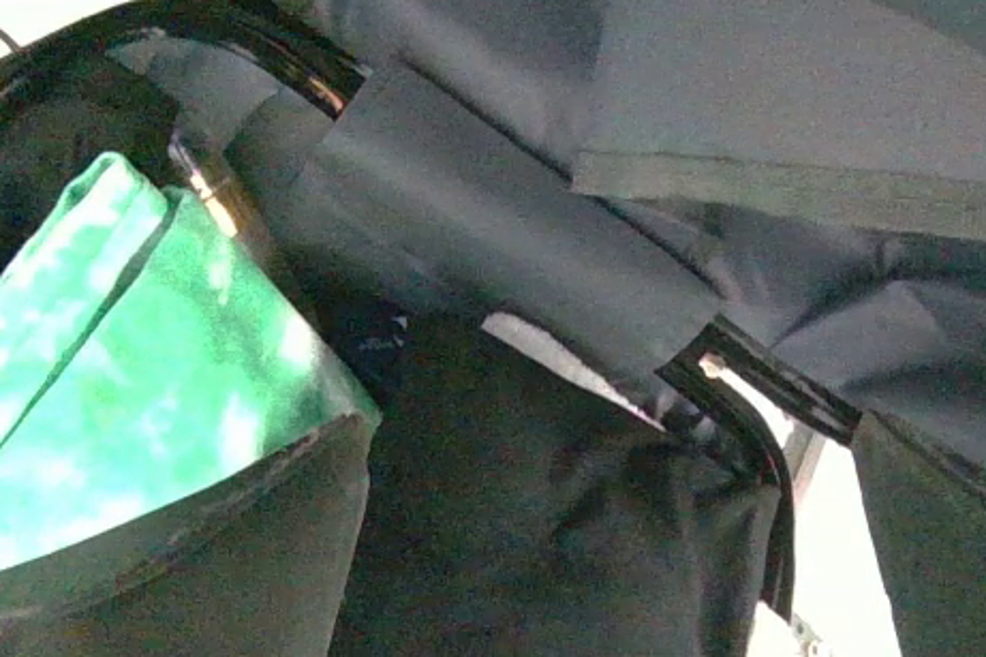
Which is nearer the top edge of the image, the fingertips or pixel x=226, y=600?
The fingertips are closer to the top edge than pixel x=226, y=600.
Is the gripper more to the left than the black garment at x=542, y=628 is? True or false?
False
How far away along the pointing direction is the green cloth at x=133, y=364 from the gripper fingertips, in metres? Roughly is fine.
Around 0.08m to go.
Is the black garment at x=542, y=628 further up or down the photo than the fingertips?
The black garment at x=542, y=628 is further down in the photo.
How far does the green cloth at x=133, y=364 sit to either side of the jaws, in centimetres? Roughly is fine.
Maybe 15cm left.
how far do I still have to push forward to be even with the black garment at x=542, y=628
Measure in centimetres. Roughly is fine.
Roughly 3cm.
